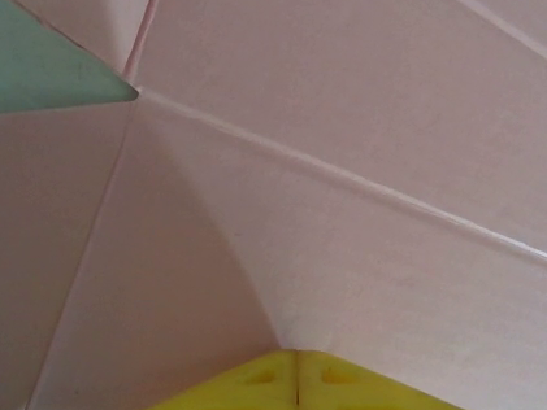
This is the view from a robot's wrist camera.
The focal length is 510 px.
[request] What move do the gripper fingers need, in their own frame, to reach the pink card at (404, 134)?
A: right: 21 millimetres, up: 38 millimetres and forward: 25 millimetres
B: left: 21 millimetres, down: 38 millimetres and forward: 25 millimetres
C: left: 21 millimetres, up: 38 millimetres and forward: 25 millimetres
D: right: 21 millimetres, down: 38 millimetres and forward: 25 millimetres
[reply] A
